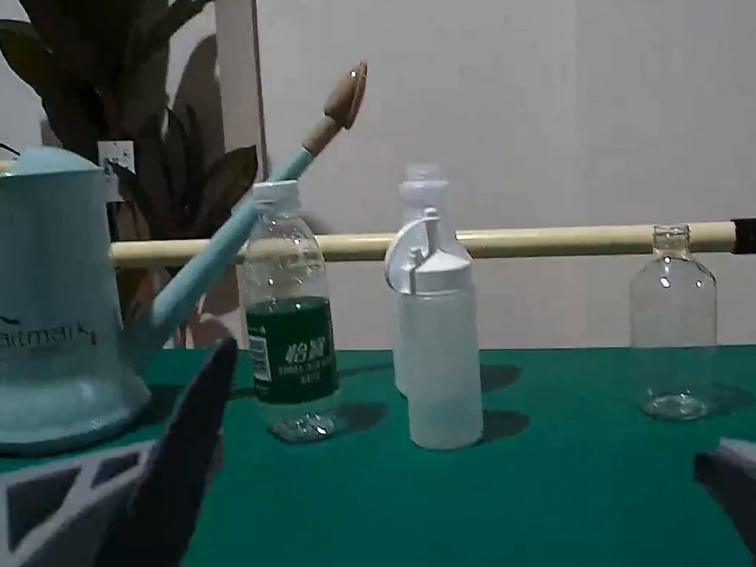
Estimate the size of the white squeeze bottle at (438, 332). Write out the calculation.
Physical size ≈ 15.9 cm
Edge pixels: (421, 216), (455, 448)
Apparent size = √((455 − 421)² + (448 − 216)²) = 234 px
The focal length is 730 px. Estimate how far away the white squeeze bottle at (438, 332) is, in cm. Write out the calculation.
Depth = focal length × physical size ÷ apparent size = 730 × 15.9 ÷ 234 = 49.6 cm
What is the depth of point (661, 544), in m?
0.364
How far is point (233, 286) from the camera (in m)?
1.675
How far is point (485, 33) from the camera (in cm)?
168.6
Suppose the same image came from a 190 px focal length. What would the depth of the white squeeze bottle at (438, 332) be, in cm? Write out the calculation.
Depth = focal length × physical size ÷ apparent size = 190 × 15.9 ÷ 234 = 12.9 cm
